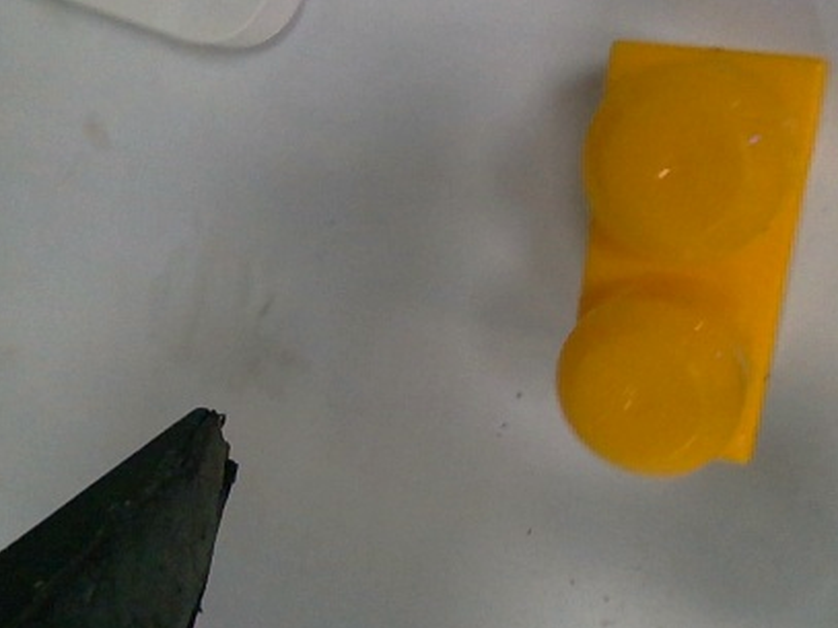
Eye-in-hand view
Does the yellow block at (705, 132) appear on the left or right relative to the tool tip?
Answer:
right
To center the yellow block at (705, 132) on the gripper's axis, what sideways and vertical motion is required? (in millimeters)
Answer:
right 21 millimeters, then up 29 millimeters
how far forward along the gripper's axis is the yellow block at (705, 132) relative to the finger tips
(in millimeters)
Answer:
30 millimeters
